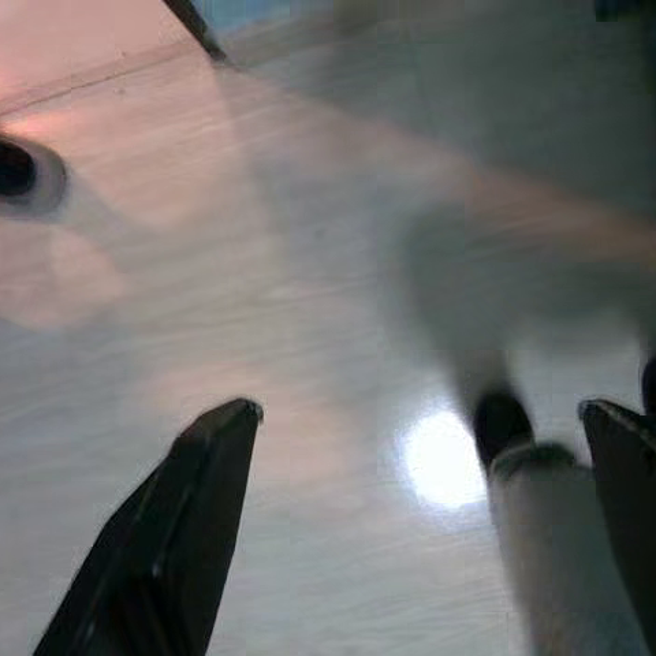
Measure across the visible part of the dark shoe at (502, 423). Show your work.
True size ~ 6.5 cm
Edges: (475, 437), (526, 412)
Size in pixels = sqrt((526 - 475)**2 + (437 - 412)**2) = 57 px
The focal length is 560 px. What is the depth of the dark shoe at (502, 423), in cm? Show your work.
Distance = focal length * true size / size in pixels = 560 * 6.5 / 57 = 63.9 cm
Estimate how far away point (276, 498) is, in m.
0.680
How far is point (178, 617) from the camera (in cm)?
6.9
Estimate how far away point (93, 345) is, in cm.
70.3
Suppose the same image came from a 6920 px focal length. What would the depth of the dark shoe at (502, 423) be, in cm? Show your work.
Distance = focal length * true size / size in pixels = 6920 * 6.5 / 57 = 789.1 cm
